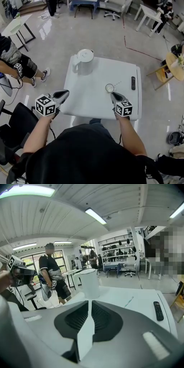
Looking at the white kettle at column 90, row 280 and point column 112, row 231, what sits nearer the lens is the white kettle at column 90, row 280.
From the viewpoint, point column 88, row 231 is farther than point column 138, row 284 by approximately 4.1 feet.
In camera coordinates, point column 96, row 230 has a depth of 9.5 feet.
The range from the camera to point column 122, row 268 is 9.0 feet.
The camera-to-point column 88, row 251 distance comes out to 17.5 feet.
